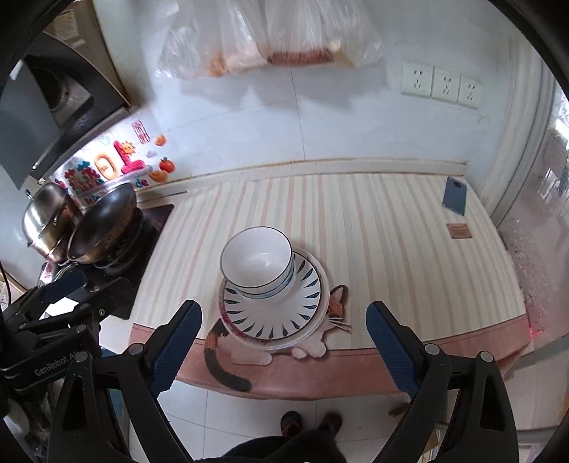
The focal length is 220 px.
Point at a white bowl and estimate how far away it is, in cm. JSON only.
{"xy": [255, 261], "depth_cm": 36.3}
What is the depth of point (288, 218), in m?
0.544
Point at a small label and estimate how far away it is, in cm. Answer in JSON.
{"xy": [459, 230], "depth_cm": 43.3}
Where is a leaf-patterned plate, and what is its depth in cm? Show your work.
Pixel: (261, 319)
Opposite edges: (230, 321), (320, 281)
Size in the image = sqrt((320 - 230)^2 + (321 - 281)^2) = 98 px
Actual size ≈ 17.7 cm
Distance from the camera = focal length * actual size / size in the image = 220 * 17.7 / 98 = 39.7 cm
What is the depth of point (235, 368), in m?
0.347
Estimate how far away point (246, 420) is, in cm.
84.0
